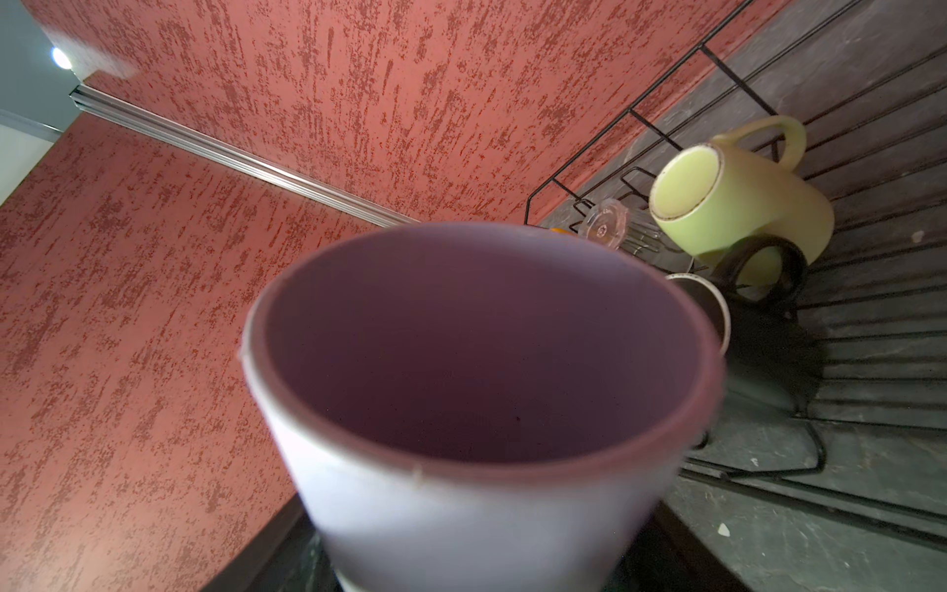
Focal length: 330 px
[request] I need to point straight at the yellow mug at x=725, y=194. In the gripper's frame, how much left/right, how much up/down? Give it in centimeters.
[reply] Go 17.0 cm to the right and 4.2 cm up.
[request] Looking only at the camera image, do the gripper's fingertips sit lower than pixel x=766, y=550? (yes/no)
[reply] No.
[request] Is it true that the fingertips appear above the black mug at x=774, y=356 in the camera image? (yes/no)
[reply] No.
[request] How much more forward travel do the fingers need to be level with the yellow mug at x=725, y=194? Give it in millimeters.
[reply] 163 mm in the pointing direction.
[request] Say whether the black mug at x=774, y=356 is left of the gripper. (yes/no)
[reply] No.
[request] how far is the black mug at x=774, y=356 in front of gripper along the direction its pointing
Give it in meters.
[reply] 0.107 m ahead.
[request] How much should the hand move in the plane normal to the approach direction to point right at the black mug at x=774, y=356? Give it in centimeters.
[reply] The sideways and vertical offset from the gripper's axis to the black mug at x=774, y=356 is 19.0 cm to the right and 3.9 cm down.
